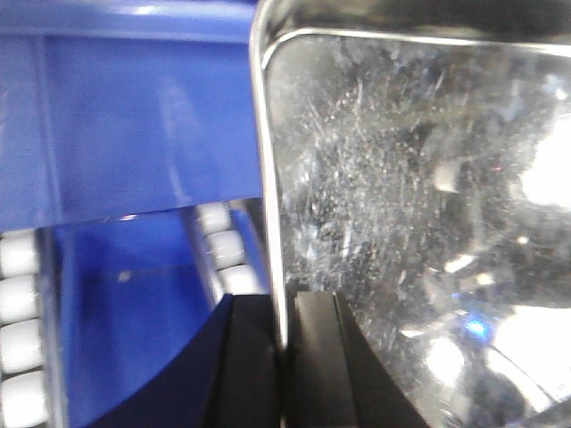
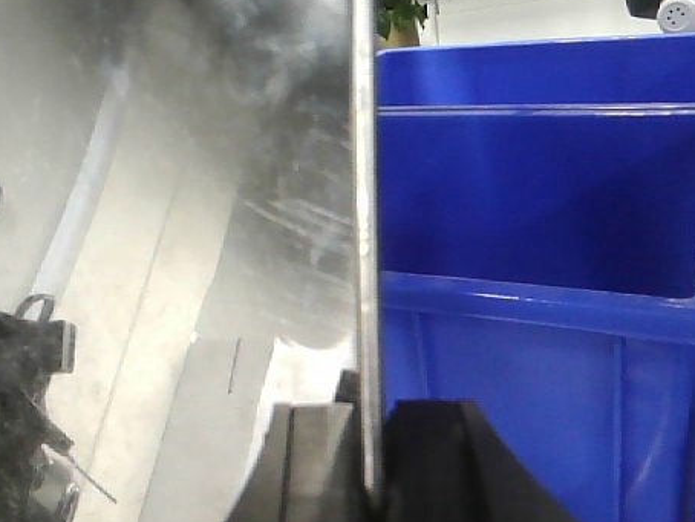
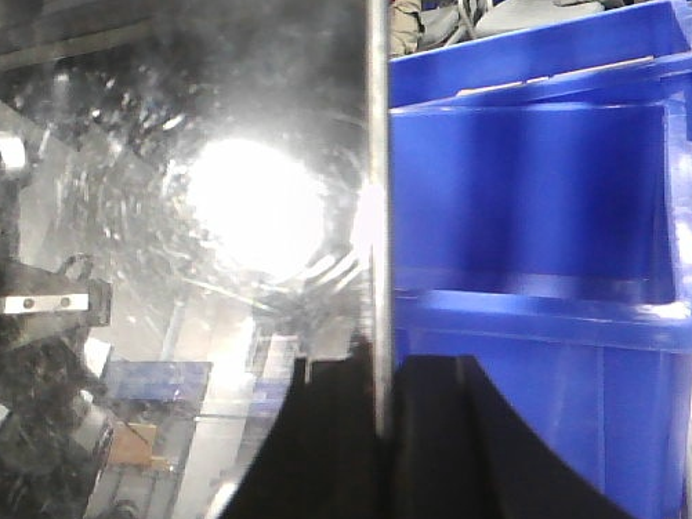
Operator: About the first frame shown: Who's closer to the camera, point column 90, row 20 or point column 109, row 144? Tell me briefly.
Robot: Point column 90, row 20.
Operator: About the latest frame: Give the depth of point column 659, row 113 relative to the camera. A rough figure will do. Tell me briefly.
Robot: Depth: 55 centimeters.
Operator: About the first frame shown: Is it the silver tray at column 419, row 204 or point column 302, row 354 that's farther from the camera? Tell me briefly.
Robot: My answer is the silver tray at column 419, row 204.
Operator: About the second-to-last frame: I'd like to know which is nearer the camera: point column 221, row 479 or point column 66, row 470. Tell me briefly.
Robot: Going with point column 221, row 479.
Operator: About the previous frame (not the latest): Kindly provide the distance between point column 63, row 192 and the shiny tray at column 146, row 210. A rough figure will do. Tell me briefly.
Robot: Approximately 3 centimeters.
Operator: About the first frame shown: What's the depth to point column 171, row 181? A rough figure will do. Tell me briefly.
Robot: Roughly 31 centimeters from the viewpoint.
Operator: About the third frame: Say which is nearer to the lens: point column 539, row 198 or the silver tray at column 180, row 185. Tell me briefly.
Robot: The silver tray at column 180, row 185 is the nearer one.
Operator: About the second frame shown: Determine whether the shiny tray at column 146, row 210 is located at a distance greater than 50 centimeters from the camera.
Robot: nope
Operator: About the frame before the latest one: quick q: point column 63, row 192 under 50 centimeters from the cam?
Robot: yep
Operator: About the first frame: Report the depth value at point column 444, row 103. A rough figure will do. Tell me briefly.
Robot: I'd say 19 centimeters.
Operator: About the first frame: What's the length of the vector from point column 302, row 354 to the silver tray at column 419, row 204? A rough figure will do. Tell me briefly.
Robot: I'd say 11 centimeters.
